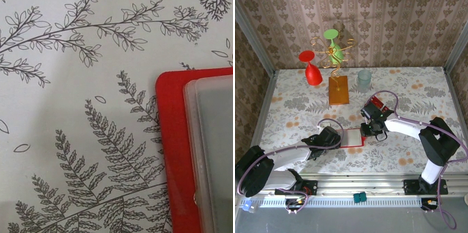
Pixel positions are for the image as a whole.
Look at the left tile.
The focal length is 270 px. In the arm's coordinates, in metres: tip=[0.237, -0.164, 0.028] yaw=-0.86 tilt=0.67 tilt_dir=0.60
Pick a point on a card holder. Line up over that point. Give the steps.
Card holder: at (171, 183)
Going straight down, the gripper lands at: (110, 214)
Error right in the image ≈ 0.026 m
Error up in the image ≈ 0.012 m
Image right, in the arm's axes = (cos(yaw), sin(yaw)) = (cos(-0.86), sin(-0.86)) = (0.652, -0.758)
Image up, in the arm's axes = (-sin(yaw), cos(yaw)) = (0.758, 0.652)
Move = error right · image right + error up · image up = 0.026 · (0.652, -0.758) + 0.012 · (0.758, 0.652) = (0.026, -0.012) m
Goal = tip + move = (0.237, -0.164) + (0.026, -0.012) = (0.263, -0.176) m
Distance to move = √(0.026² + (-0.012)²) = 0.029 m
Lined up before the move (within 0.02 m)? 0.029 ≥ 0.02, so no
